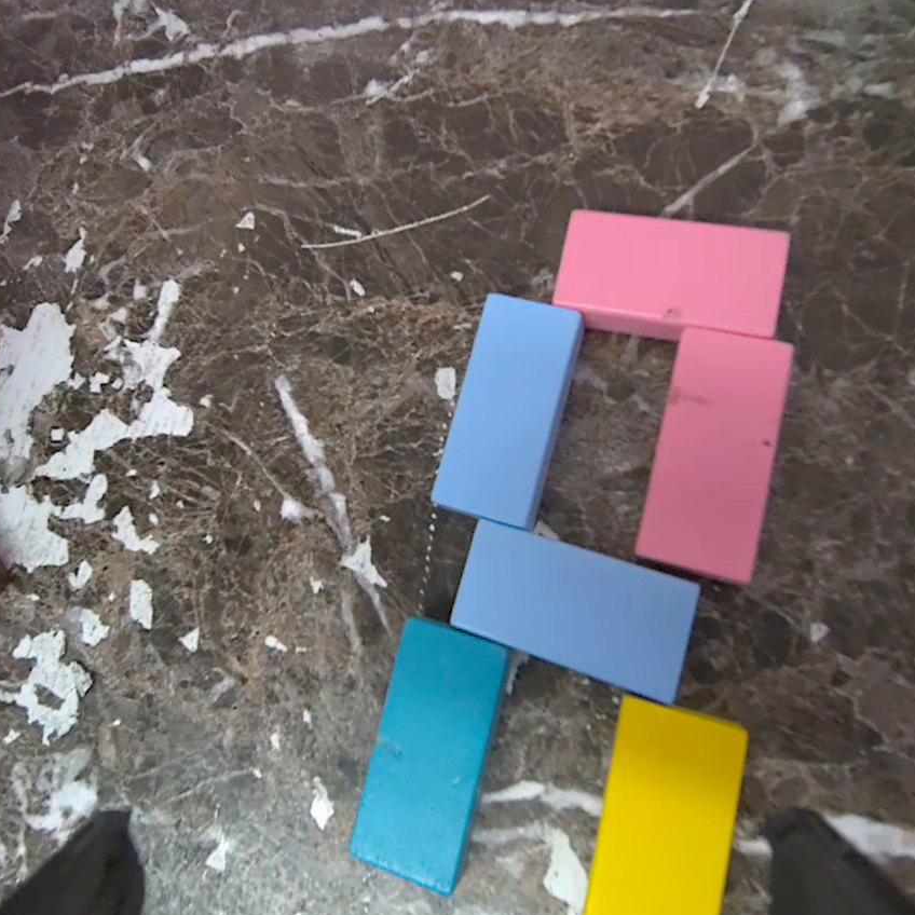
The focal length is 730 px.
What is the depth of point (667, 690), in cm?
18.3
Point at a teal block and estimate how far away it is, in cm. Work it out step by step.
Position in the image: (424, 777)
Endpoints: (376, 743), (482, 768)
Size in the image = √((482 - 376)² + (768 - 743)²) = 109 px
Actual size ≈ 2.9 cm
Depth = focal length × actual size / size in the image = 730 × 2.9 / 109 = 19.4 cm
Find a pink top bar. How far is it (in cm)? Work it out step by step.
Position in the image: (654, 278)
Endpoints: (559, 268), (780, 291)
Size in the image = √((780 - 559)² + (291 - 268)²) = 222 px
Actual size ≈ 6.0 cm
Depth = focal length × actual size / size in the image = 730 × 6.0 / 222 = 19.7 cm
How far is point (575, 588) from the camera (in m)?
0.193
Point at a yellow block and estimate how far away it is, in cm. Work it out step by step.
Position in the image: (675, 777)
Endpoints: (597, 844), (727, 866)
Size in the image = √((727 - 597)² + (866 - 844)²) = 132 px
Actual size ≈ 3.0 cm
Depth = focal length × actual size / size in the image = 730 × 3.0 / 132 = 16.6 cm
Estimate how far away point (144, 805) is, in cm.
22.5
